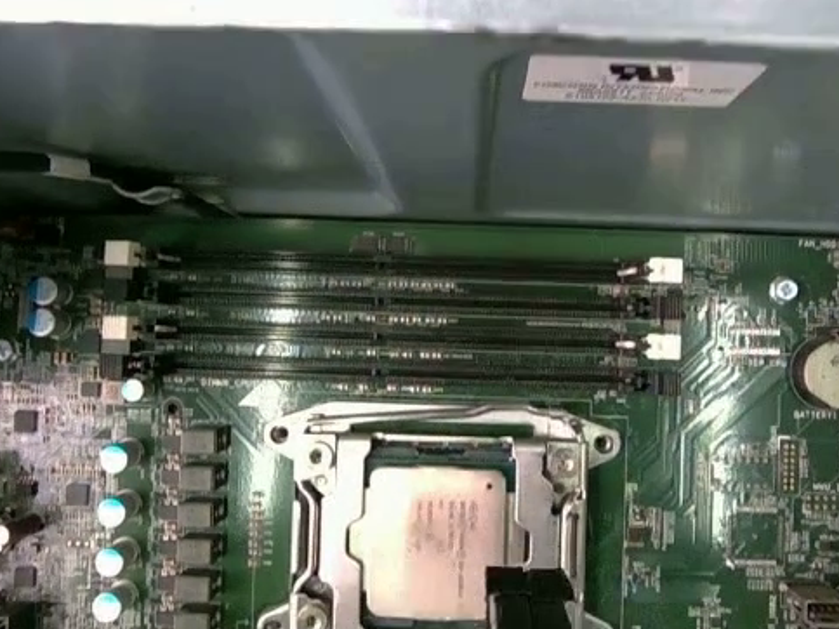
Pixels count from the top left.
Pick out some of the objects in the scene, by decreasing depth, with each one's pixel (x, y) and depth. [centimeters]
silver screw: [782, 289]; 20.2 cm
black RAM slot: [502, 270]; 20.0 cm
cylindrical capacitor: [42, 291]; 19.2 cm
cylindrical capacitor: [44, 322]; 19.2 cm
cylindrical capacitor: [115, 457]; 19.1 cm
cylindrical capacitor: [115, 509]; 19.0 cm
cylindrical capacitor: [110, 562]; 19.0 cm
cylindrical capacitor: [108, 607]; 18.9 cm

